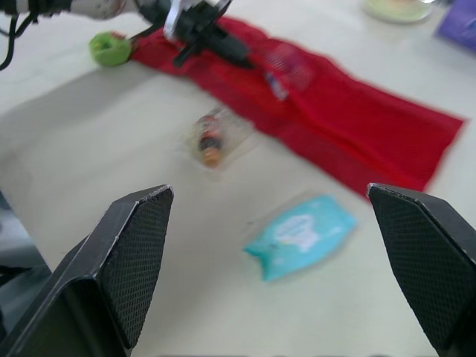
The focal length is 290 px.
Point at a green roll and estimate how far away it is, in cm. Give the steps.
Location: (110, 47)
Opposite edges: (89, 50), (132, 47)
Span in the image = sqrt((132 - 89)**2 + (50 - 47)**2) = 43 px
Real span ~ 5.8 cm
Depth = focal length * real span / span in the image = 290 * 5.8 / 43 = 39.1 cm
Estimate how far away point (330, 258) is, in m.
0.258
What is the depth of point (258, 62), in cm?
36.7
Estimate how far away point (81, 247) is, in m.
0.063
